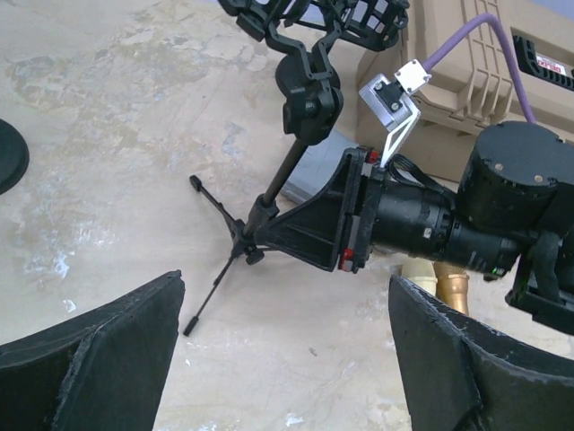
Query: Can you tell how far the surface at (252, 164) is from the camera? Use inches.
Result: About 21.5 inches
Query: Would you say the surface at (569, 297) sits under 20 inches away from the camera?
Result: Yes
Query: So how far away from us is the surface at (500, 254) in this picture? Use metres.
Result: About 0.276 metres
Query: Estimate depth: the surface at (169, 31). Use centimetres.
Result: About 59.5 centimetres
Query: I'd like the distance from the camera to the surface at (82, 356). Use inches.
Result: About 3.2 inches
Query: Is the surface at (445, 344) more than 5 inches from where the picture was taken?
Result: No
